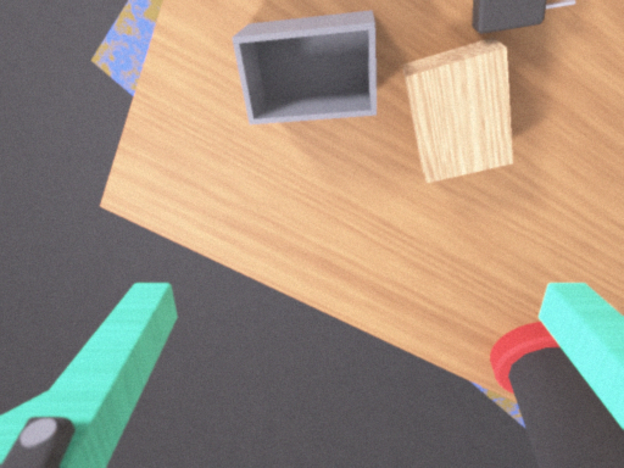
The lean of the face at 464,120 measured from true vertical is 90 deg.
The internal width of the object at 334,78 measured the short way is 1.6 in.
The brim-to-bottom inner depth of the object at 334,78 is 1.5 in.
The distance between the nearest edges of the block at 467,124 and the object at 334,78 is 0.7 in.
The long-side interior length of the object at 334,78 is 2.7 in.
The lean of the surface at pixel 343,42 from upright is 90 deg.
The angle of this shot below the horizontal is 54 deg.
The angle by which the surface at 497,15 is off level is 0 deg.
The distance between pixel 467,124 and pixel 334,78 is 3.4 in.
